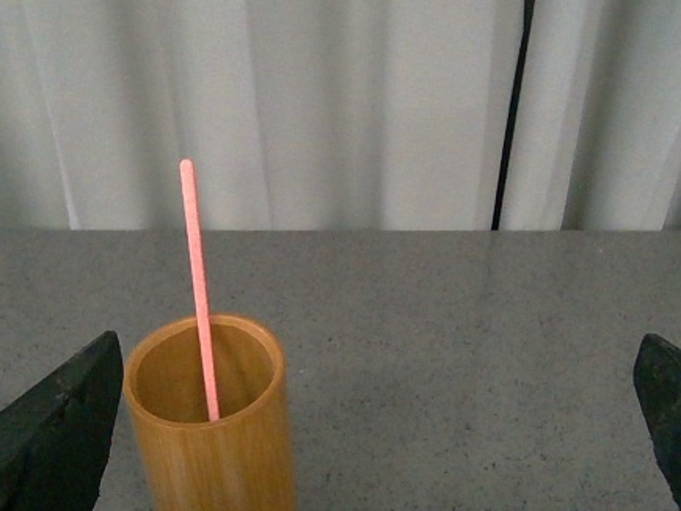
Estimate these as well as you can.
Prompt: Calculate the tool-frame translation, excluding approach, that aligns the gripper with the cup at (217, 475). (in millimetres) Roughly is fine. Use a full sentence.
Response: Getting the TCP in line with the cup at (217, 475) takes 53 mm to the left and 180 mm down.

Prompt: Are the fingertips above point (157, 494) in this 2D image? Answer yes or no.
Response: Yes.

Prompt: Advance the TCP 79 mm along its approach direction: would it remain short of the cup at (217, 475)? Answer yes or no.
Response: Yes.

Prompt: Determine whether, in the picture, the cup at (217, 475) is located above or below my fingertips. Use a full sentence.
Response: In the picture, the cup at (217, 475) is below the fingertips.

